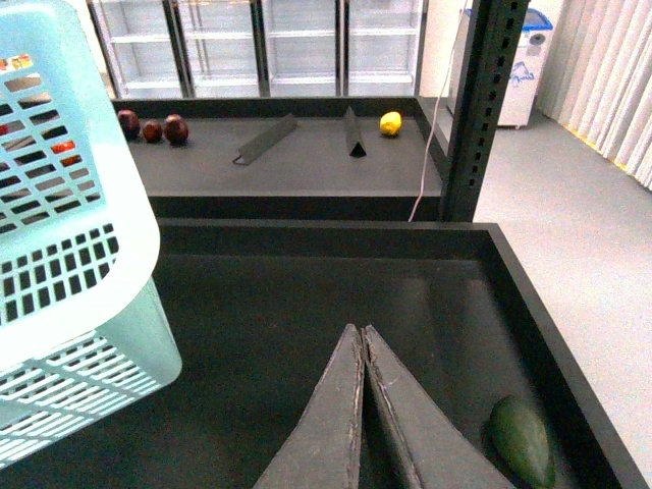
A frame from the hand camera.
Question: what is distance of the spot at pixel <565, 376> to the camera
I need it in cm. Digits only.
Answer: 48.7

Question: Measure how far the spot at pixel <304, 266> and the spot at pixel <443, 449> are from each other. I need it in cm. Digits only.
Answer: 71.7

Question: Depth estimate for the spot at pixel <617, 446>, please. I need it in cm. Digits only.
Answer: 41.5

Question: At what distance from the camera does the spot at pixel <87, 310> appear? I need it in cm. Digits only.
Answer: 15.8

